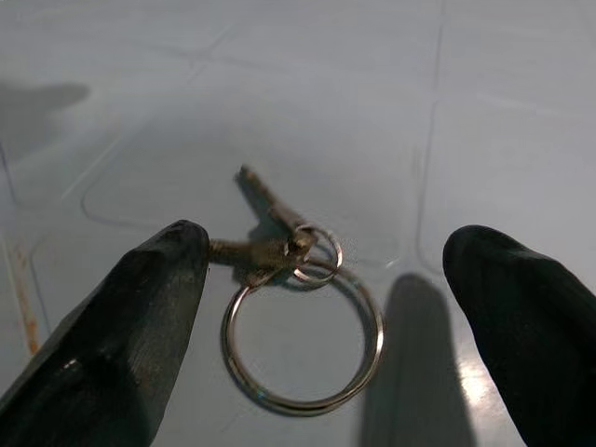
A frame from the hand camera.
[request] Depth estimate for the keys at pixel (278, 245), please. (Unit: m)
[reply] Maybe 0.116 m.
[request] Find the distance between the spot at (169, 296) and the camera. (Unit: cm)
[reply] Its depth is about 7.3 cm.
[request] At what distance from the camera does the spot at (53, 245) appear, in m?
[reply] The spot at (53, 245) sits about 0.114 m away.
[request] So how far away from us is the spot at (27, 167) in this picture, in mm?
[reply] Looks like 132 mm.
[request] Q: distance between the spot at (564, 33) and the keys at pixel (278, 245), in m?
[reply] About 0.279 m, straight-line.
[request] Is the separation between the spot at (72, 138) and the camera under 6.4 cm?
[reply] no
